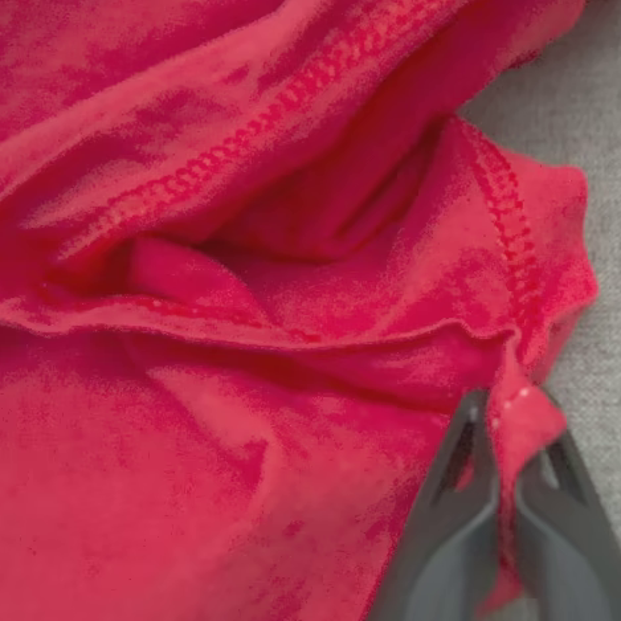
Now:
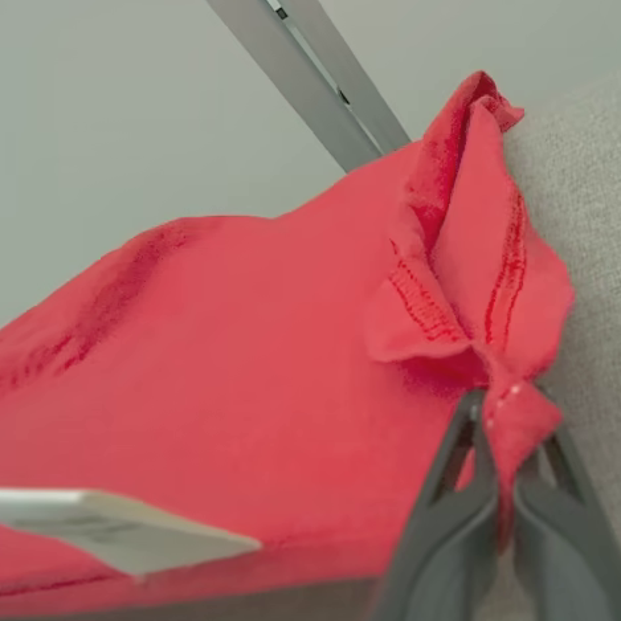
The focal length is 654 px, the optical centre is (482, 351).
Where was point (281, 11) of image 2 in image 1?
out of view
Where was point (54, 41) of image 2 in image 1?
out of view
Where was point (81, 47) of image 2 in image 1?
out of view
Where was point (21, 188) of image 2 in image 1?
out of view
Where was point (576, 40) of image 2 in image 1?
out of view
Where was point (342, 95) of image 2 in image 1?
out of view
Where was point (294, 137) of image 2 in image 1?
out of view
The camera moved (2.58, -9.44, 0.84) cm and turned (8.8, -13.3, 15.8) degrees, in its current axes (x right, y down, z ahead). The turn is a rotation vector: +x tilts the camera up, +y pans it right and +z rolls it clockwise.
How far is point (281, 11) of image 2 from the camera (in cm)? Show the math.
In image 1: out of view, so can't triangulate
Estimated depth ≈ 53.8 cm
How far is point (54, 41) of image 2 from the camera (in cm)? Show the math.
In image 1: out of view, so can't triangulate
Estimated depth ≈ 55.1 cm
